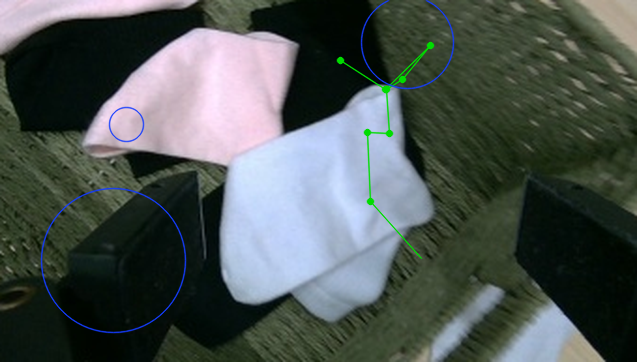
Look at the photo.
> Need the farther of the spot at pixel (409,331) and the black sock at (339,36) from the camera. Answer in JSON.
{"result": "black sock at (339,36)"}
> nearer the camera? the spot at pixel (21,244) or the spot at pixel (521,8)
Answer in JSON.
{"result": "spot at pixel (521,8)"}
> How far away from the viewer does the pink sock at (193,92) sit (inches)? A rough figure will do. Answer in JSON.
{"result_in": 9}
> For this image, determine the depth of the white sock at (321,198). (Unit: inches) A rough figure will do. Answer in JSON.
{"result_in": 9}
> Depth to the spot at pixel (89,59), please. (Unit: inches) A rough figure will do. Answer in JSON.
{"result_in": 10}
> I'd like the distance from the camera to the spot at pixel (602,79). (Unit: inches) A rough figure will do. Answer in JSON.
{"result_in": 6}
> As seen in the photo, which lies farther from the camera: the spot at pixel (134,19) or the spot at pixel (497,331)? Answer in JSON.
{"result": "spot at pixel (134,19)"}
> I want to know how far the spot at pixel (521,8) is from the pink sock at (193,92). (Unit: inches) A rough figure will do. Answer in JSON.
{"result_in": 7}
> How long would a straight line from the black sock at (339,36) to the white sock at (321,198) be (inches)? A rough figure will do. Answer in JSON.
{"result_in": 4}
